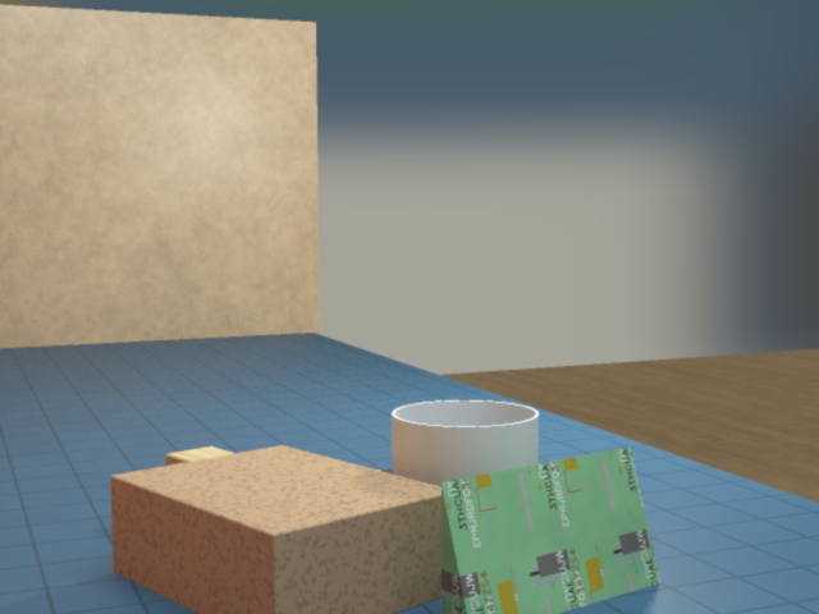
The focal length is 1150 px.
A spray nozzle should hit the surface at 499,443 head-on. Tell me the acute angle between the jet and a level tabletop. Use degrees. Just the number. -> 0
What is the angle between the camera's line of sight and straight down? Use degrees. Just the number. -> 85
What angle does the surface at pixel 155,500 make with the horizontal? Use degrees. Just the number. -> 89
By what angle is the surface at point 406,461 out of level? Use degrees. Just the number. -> 89
